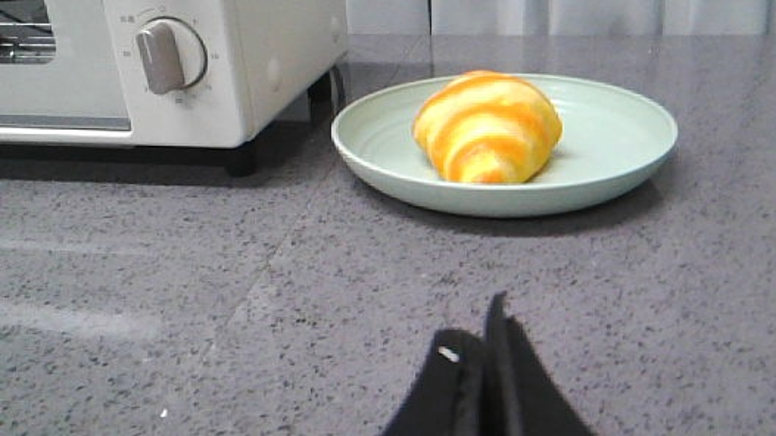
Measured from the fingertips, the plate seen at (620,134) is 35.0 centimetres away.
The approach depth from the fingertips to the bread is about 26.5 centimetres.
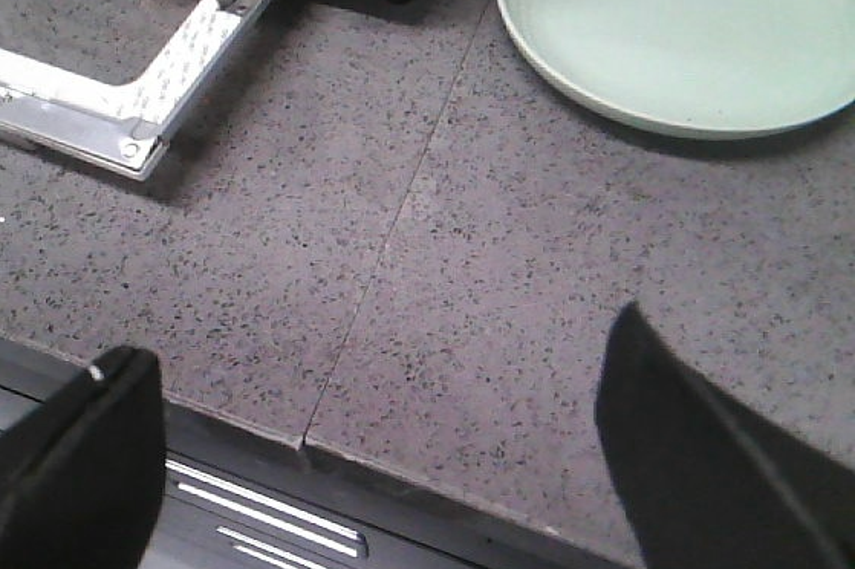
Measured from the fingertips, the plate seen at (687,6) is 37.4 centimetres away.
The approach depth from the fingertips to the oven seen at (61,16) is about 34.9 centimetres.
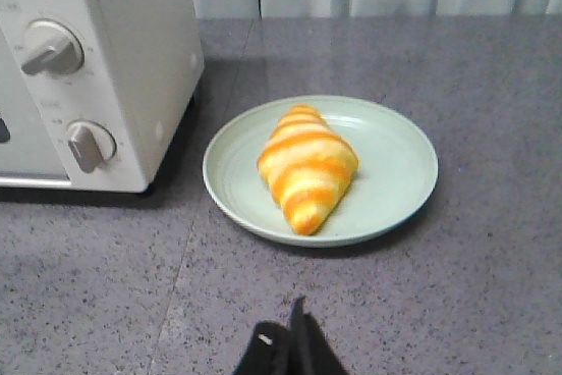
Measured from the fingertips, the bread is 28.7 centimetres away.
The approach depth from the fingertips to the plate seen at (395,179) is about 31.6 centimetres.
